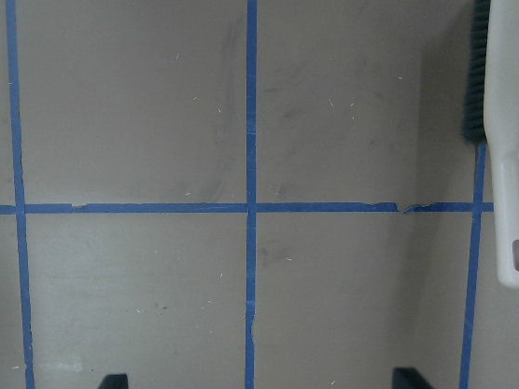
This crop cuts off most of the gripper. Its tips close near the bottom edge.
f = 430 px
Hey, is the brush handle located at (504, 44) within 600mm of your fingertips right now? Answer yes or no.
Yes.

